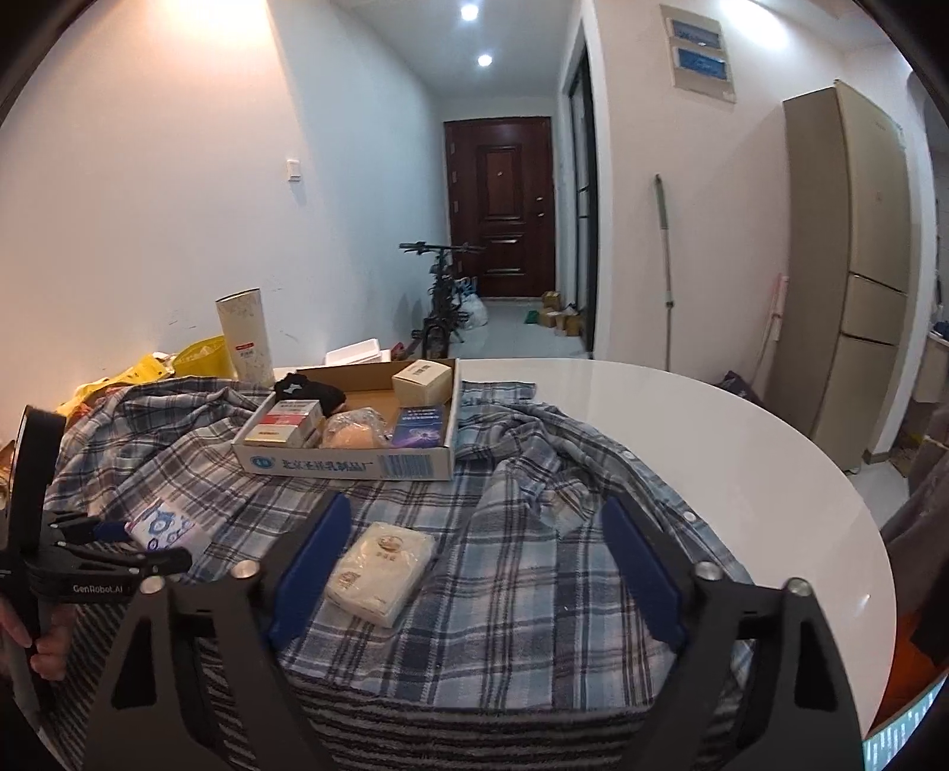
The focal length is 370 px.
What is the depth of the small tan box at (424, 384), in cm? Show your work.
Actual size ~ 7.2 cm
Edges: (392, 384), (452, 384)
Size in pixels = 452 - 392 = 60 px
Depth = focal length * actual size / size in pixels = 370 * 7.2 / 60 = 44.4 cm
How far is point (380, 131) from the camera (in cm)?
184.2
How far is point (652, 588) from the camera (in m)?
0.07
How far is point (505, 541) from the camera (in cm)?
25.2
